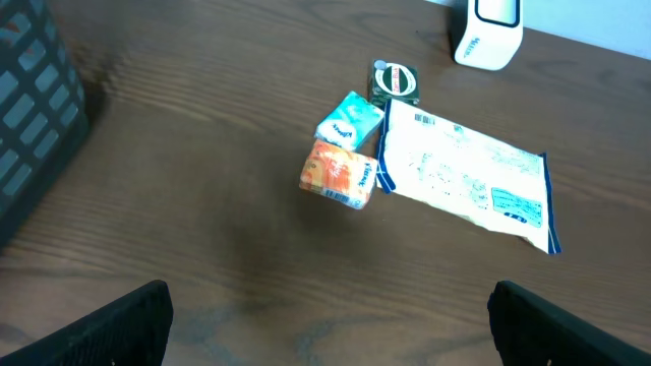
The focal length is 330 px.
With 13 cm more along my pointing direction, would I still be short of the small barcode @ column 423, row 118?
yes
fingertips to the light-blue packet @ column 347, row 127 under 70 cm?
yes
how much do we shift the wrist sideways to center the fingers on the small barcode @ column 423, row 118
Measure in cm. Round it.
The side offset from the fingertips to the small barcode @ column 423, row 118 works out to 11 cm right.
